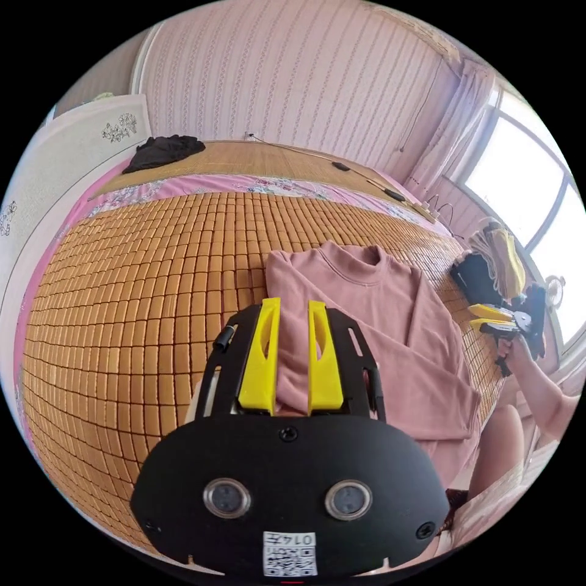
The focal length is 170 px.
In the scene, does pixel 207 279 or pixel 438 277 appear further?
pixel 438 277

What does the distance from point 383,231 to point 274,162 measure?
68.2 cm

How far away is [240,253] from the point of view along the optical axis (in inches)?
13.03

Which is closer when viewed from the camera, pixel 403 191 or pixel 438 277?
pixel 438 277

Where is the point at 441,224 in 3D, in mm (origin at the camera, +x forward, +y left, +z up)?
(1060, -1252, 638)

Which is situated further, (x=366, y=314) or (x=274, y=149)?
(x=274, y=149)

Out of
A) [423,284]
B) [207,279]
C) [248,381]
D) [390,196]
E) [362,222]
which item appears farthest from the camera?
[390,196]

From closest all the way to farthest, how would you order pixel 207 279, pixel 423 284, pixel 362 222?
pixel 207 279
pixel 423 284
pixel 362 222

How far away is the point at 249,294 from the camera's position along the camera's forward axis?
28.5cm

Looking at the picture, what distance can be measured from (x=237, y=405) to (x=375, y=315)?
33.2 cm

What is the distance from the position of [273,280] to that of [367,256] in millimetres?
268

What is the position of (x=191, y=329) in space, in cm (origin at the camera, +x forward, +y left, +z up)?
(22.8, 15.4, -4.5)

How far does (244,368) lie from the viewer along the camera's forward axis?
73mm

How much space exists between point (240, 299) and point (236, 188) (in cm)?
44.6

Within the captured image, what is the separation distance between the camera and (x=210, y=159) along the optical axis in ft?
2.128

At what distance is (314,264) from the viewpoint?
0.337 m

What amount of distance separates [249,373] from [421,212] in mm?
1479

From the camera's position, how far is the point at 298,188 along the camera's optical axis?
600 millimetres

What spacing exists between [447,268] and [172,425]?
101.4 centimetres

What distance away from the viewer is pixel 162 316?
0.224 metres

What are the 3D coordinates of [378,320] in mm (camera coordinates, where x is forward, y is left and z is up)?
(326, -173, -45)

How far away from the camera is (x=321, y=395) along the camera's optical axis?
2.48 inches

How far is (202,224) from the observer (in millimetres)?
357
